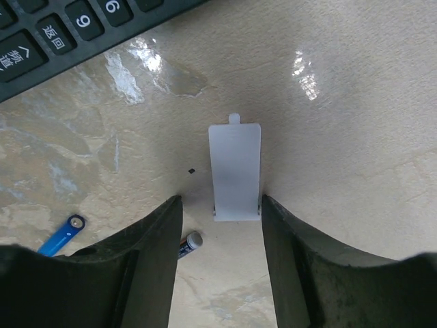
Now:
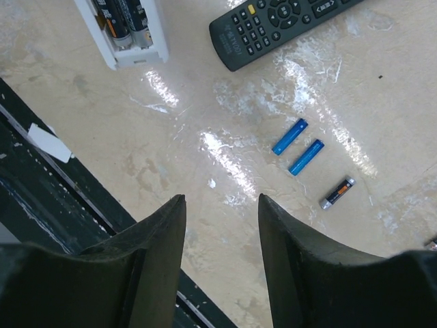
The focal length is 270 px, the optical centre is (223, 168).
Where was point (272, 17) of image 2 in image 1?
out of view
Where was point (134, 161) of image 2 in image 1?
out of view
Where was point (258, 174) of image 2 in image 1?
hidden
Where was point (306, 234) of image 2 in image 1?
on the gripper
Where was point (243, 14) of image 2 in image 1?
out of view
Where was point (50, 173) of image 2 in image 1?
out of view
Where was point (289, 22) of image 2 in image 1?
out of view
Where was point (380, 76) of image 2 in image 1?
[192, 170]
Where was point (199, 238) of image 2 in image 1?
out of view
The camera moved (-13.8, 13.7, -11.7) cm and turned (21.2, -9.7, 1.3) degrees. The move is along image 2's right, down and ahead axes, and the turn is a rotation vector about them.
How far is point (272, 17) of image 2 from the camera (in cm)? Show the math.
Match in image 1: out of view, so can't triangulate
Depth by eye ≈ 22.7 cm
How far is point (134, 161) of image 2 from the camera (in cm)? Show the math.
Match in image 1: out of view, so can't triangulate
Depth by eye ≈ 30.9 cm
